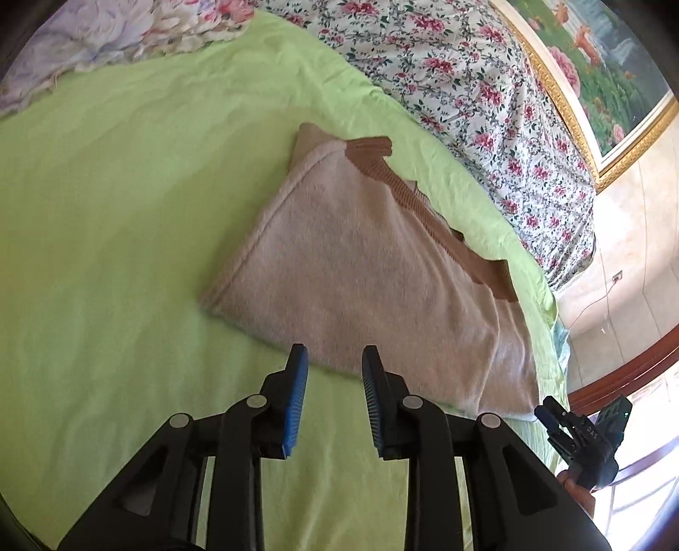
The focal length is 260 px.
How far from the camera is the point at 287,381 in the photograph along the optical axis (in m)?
0.091

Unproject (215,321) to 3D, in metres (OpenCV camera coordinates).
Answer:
(-0.068, 0.021, 0.138)

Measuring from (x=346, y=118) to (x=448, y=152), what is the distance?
241 millimetres

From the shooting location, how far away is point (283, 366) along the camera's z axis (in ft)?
0.490

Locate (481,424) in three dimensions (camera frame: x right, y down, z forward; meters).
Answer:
(0.046, 0.044, 0.064)

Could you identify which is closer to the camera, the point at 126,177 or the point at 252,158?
the point at 126,177

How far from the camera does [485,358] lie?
0.864 ft

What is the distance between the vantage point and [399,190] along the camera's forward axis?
0.324 meters

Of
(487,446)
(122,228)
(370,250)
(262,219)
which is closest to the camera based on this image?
(487,446)

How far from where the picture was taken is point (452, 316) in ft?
0.823

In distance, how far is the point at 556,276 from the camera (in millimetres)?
724

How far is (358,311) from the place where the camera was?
20.5 cm

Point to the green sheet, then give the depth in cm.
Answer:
[127,212], 12.7 cm

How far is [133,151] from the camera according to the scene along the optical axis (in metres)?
0.143

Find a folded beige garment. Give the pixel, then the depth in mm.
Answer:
[360,271], 214 mm

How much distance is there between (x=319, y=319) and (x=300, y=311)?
0.015 metres

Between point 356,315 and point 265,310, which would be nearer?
point 265,310

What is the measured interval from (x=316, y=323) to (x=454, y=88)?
49.4cm

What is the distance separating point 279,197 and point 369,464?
0.201 meters
